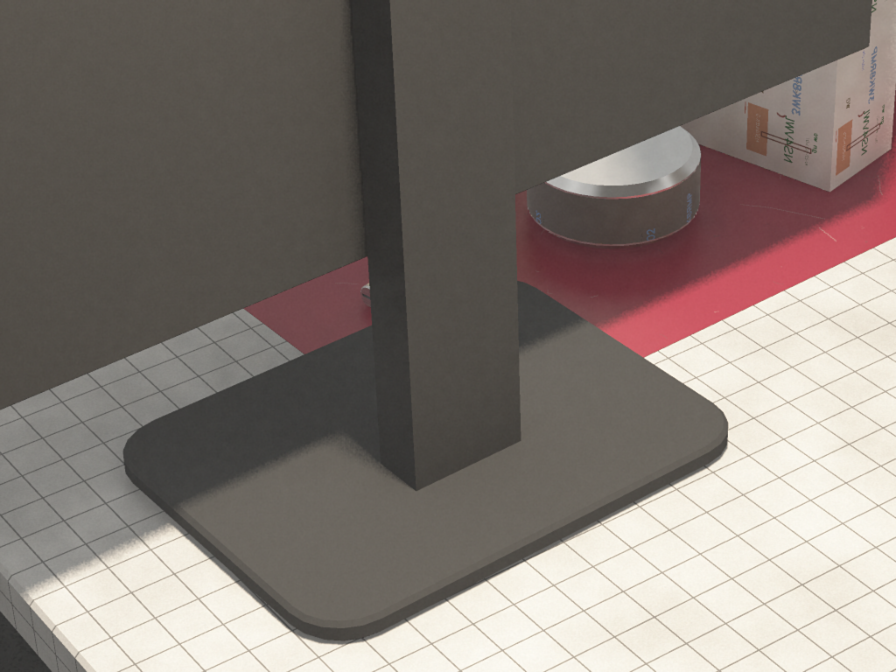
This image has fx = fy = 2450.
**Would you say the monitor at (326, 171) or the can at (624, 195) is farther from the camera? Answer in JSON.**
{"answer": "can"}

**Point (665, 194) farther than point (460, 86) by? Answer in centimetres. Answer in JSON.**
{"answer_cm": 24.1}

**I'm wondering how far point (91, 547) is from the can at (624, 195). Answer in centimetres. Answer in JSON.**
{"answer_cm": 31.7}

**Check whether the distance from the camera to point (91, 547) exceeds 200 cm. Answer in JSON.**
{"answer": false}

**How far into the scene is point (374, 136), counting from the camera? Answer in centimetres. Answer in JSON.**
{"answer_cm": 92.8}

